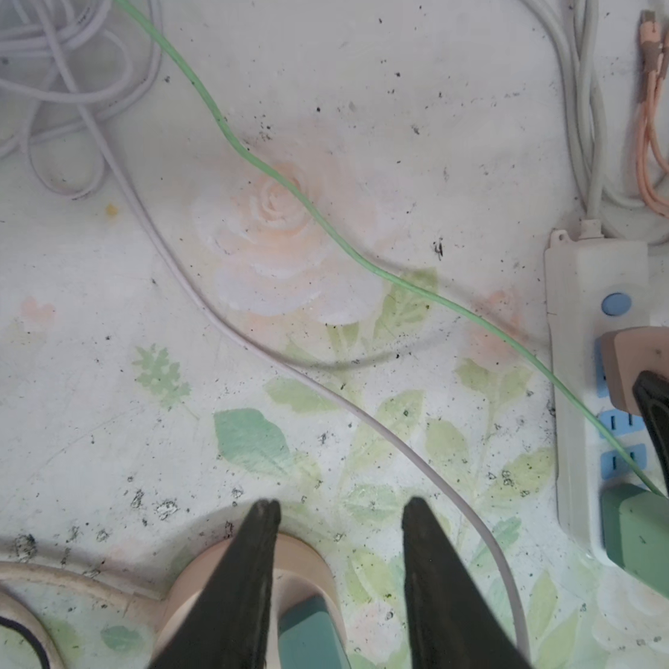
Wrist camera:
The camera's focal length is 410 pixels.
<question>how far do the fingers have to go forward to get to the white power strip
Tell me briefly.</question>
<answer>Something like 15 centimeters.</answer>
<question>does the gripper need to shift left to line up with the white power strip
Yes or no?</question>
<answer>no</answer>
